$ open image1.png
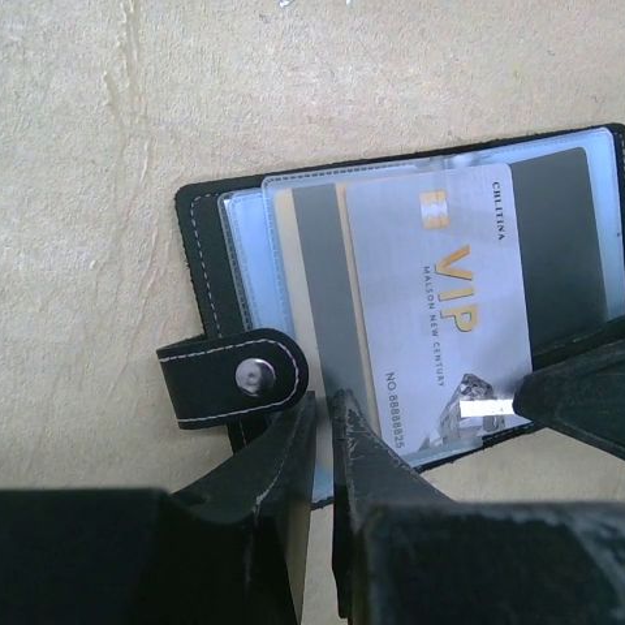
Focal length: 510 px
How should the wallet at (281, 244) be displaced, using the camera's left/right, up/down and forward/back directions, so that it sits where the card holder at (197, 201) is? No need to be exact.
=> Left 2 cm, up 1 cm, back 0 cm
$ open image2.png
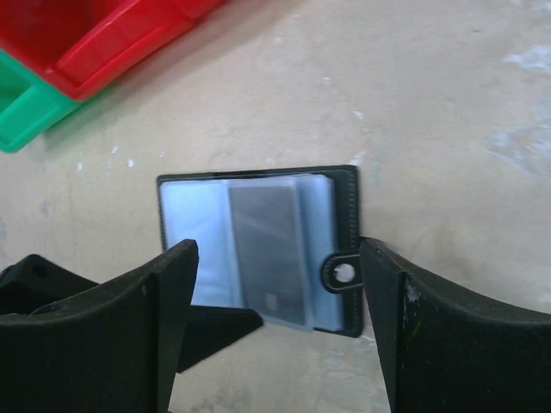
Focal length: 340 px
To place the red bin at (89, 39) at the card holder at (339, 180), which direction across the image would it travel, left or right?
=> Right
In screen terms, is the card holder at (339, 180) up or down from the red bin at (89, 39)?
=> Down
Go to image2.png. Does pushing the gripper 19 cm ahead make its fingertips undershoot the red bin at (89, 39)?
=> Nope
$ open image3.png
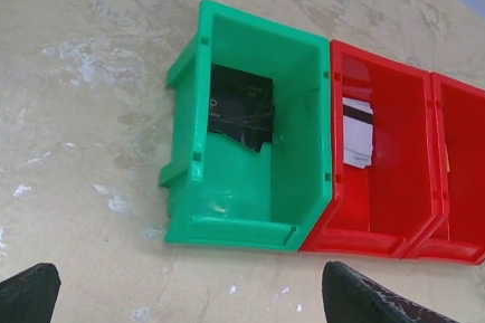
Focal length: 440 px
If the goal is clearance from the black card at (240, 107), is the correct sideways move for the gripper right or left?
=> Left
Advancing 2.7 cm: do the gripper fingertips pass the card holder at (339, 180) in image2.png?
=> Nope
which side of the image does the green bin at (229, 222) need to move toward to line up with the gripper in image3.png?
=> Left
